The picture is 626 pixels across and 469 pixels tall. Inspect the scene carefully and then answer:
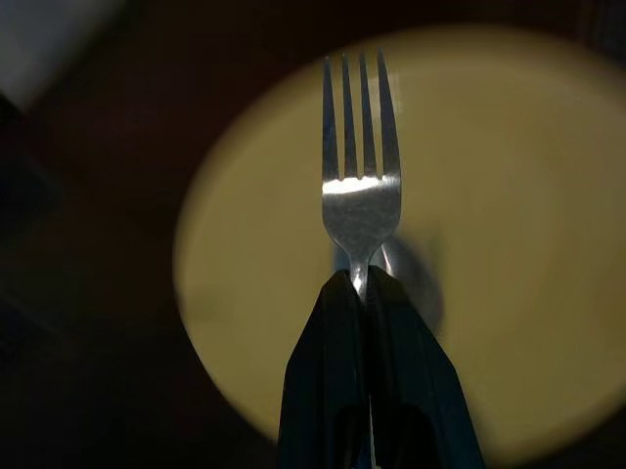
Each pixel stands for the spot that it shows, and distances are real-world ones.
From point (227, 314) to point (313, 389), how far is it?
0.108 meters

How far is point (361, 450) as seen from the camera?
2.80 inches

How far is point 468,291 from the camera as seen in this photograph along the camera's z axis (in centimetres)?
14.0

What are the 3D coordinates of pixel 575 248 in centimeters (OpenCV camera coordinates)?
(9.1, 0.7, 13.5)

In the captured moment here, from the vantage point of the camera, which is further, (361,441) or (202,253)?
(202,253)

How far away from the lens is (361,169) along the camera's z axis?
4.70 inches

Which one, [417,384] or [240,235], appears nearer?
[417,384]

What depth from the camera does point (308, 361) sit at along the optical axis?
76 millimetres

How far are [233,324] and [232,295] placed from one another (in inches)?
0.54

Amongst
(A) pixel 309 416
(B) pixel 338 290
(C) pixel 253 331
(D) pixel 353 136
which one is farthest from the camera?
(C) pixel 253 331

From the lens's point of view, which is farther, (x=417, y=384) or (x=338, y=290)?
(x=338, y=290)

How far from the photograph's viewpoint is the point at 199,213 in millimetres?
208

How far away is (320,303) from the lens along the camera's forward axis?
89 mm

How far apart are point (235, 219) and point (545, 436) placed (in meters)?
0.151

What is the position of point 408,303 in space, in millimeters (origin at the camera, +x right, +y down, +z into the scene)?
(21, 16, 86)

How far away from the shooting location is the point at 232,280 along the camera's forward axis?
179mm

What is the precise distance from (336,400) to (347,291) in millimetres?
30

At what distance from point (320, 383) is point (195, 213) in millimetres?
158

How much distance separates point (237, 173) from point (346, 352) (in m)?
0.154

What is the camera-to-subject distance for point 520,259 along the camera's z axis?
14.0 cm

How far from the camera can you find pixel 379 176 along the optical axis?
0.117 m

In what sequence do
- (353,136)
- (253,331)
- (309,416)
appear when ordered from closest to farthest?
1. (309,416)
2. (353,136)
3. (253,331)

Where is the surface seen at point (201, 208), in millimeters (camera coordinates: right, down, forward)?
(-60, -11, 209)
